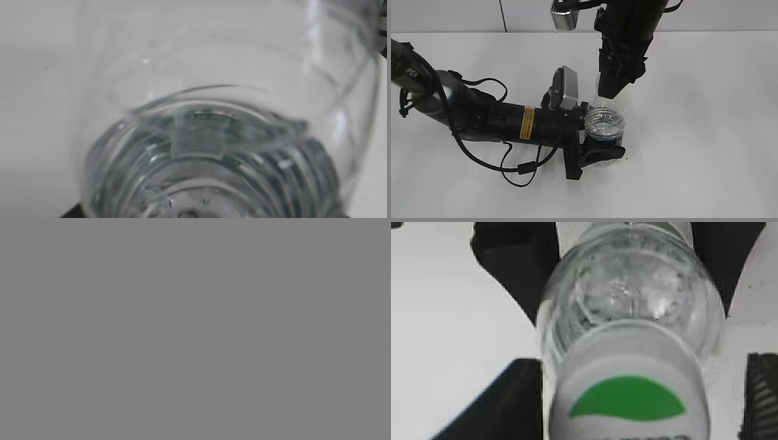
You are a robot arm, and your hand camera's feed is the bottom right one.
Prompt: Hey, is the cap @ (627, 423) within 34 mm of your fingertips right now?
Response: Yes

